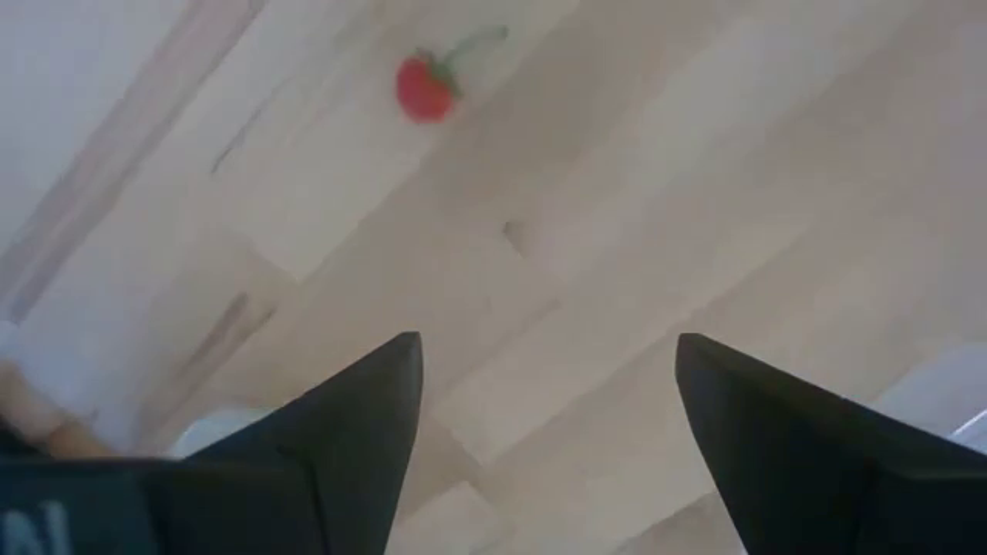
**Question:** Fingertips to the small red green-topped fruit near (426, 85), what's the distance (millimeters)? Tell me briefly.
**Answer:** About 153 millimeters.

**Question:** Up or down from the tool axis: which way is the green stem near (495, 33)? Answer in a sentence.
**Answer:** To aim directly at the green stem near (495, 33), the end effector must shift, in its own frame, up.

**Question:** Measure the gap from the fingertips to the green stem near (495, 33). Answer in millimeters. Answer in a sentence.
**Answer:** The fingertips are 156 millimeters from the green stem near (495, 33).

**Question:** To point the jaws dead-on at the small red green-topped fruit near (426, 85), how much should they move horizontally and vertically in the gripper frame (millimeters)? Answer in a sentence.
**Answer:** The sideways and vertical offset from the gripper's axis to the small red green-topped fruit near (426, 85) is 39 millimeters to the left and 56 millimeters up.

